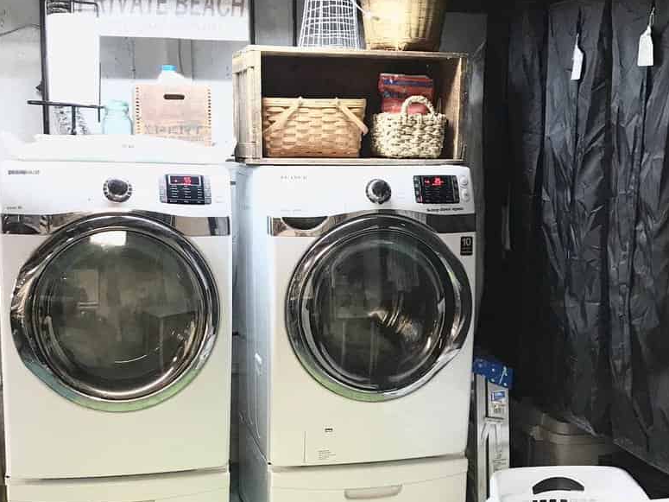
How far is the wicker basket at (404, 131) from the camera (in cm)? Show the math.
Edges: (371, 128), (446, 128)
True size ≈ 28.5 cm
Size in pixels = 446 - 371 = 75 px
Focal length ≈ 850 px
Distance from the camera = focal length · true size / size in pixels = 850 · 28.5 / 75 = 323.0 cm
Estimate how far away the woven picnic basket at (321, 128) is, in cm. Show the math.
Edges: (262, 127), (368, 129)
True size ≈ 39.3 cm
Size in pixels = √((368 - 262)² + (129 - 127)²) = 106 px
Distance from the camera = focal length · true size / size in pixels = 850 · 39.3 / 106 = 315.1 cm
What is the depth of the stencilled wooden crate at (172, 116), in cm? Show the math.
Edges: (132, 114), (211, 114)
True size ≈ 30.9 cm
Size in pixels = 211 - 132 = 79 px
Distance from the camera = focal length · true size / size in pixels = 850 · 30.9 / 79 = 332.5 cm
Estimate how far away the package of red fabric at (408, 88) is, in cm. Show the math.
Edges: (378, 92), (433, 92)
True size ≈ 21.8 cm
Size in pixels = 433 - 378 = 55 px
Distance from the camera = focal length · true size / size in pixels = 850 · 21.8 / 55 = 336.9 cm
